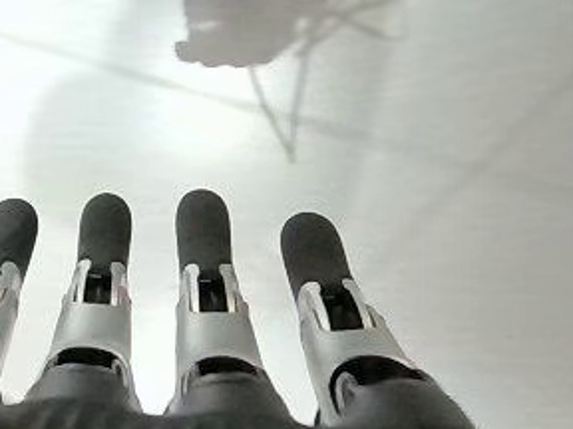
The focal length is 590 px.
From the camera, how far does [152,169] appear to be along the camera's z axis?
1.737ft

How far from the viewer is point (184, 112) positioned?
522 millimetres

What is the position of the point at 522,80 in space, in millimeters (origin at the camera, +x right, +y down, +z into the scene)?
(171, -102, 526)

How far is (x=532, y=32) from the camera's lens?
51.3cm

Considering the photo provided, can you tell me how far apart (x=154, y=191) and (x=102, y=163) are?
0.180 feet

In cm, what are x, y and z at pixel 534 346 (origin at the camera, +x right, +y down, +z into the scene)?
(20.0, 11.3, 58.5)

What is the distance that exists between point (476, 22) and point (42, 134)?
0.363 meters

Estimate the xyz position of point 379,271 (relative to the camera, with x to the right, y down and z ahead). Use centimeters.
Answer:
(7.6, 5.0, 56.3)

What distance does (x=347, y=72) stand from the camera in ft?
1.725

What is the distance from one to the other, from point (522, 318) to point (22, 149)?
18.13 inches

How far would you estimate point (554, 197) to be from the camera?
1.818 ft

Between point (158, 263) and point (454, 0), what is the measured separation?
318 millimetres

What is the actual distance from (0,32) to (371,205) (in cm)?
36.2

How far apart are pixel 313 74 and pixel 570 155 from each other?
20.4 centimetres

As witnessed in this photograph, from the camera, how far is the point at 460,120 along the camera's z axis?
0.536 meters

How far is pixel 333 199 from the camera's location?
0.547 metres

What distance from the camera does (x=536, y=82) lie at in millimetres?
526

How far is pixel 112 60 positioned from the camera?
0.505m
